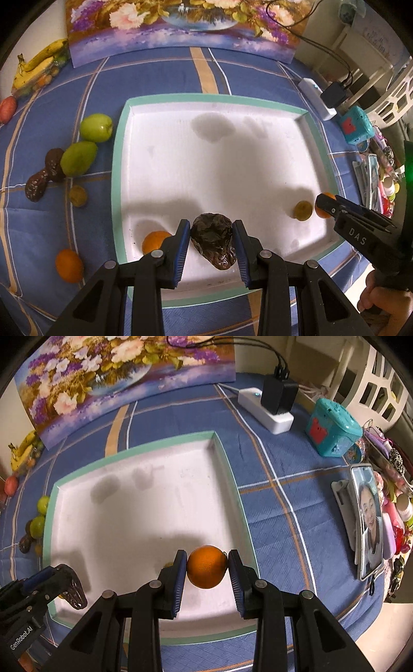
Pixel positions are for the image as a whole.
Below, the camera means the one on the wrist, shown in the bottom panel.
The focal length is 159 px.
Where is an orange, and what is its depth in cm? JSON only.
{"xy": [206, 566], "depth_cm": 11.0}
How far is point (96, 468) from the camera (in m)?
0.19
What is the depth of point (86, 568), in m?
0.16
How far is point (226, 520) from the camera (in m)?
0.17
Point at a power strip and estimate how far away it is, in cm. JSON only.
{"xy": [264, 411], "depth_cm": 20.9}
